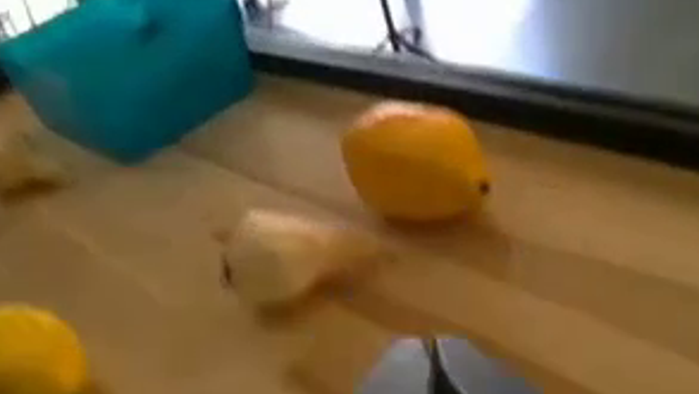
What is the depth value of pixel [227, 65]? Answer in centimeters. Just the number.
50.5

Work out which of pixel [657, 75] and pixel [559, 244] is closer to the camera.
pixel [559, 244]

Which of the two, pixel [514, 366] or pixel [650, 130], is further from the camera?
pixel [650, 130]

Compute the depth of pixel [475, 297] in camera coordinates. Answer in centimeters. Just the number.
30.0

What distance separates pixel [685, 216] from the camera? Answer in centimeters. Just the number.
30.4

